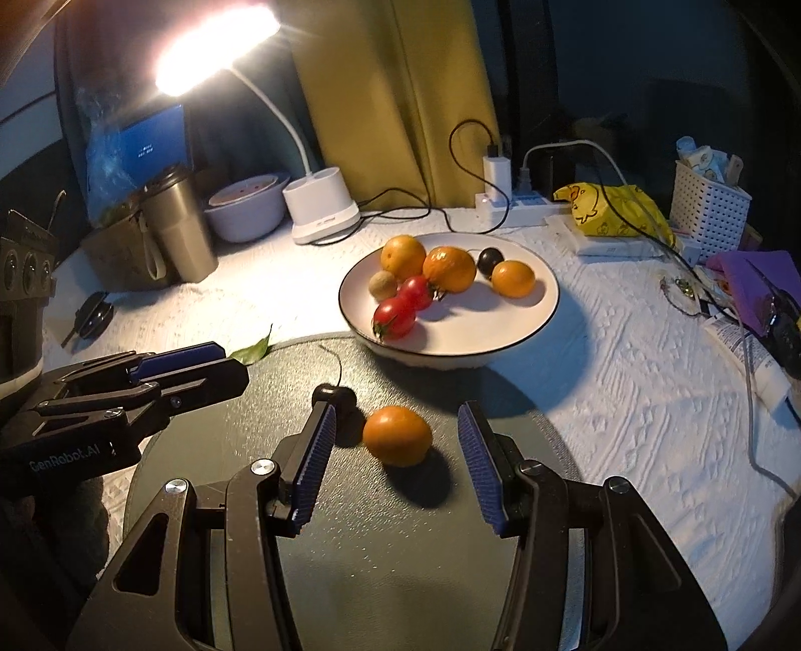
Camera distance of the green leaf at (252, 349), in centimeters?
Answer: 25.5 centimeters
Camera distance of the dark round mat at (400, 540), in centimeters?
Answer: 13.1 centimeters
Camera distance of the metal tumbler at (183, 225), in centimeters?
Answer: 32.1 centimeters
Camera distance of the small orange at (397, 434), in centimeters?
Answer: 14.7 centimeters
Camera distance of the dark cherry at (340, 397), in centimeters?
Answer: 18.0 centimeters
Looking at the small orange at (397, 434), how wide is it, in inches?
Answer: 1.4 inches
